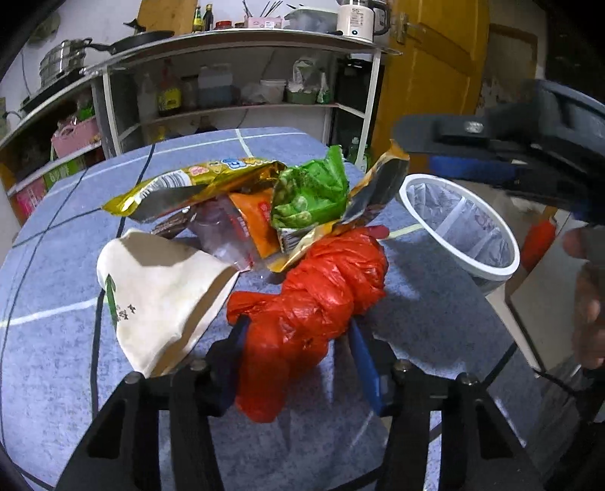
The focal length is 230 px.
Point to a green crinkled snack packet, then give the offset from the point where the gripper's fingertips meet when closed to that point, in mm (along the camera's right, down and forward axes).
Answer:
(314, 192), offset (9, -73, -1)

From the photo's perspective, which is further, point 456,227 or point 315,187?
point 456,227

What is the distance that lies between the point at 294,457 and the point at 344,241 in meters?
0.115

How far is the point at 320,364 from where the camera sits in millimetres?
120

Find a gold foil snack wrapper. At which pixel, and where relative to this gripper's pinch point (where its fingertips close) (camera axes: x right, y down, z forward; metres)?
[196,181], offset (-0.050, -0.072, -0.030)

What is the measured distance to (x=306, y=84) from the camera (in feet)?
2.875

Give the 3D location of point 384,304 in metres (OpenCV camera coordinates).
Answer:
(0.059, 0.032, 0.152)

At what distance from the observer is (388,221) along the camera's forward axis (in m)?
0.224

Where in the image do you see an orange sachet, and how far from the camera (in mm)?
(253, 223), 132 mm

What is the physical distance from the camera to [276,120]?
3.677 ft

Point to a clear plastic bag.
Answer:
[457,226]

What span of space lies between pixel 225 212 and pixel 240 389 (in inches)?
3.80

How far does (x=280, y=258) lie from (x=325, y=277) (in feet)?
0.144

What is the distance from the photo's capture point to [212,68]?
0.707 m

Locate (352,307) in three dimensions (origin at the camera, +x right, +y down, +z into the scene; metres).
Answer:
(0.025, 0.022, 0.104)

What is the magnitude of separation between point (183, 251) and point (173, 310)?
39 mm

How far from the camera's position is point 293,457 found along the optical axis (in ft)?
0.271

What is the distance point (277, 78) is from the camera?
0.938 metres

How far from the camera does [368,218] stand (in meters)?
0.127

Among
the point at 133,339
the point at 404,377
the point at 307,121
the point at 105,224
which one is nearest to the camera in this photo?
the point at 404,377

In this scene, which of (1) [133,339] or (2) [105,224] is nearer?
(1) [133,339]
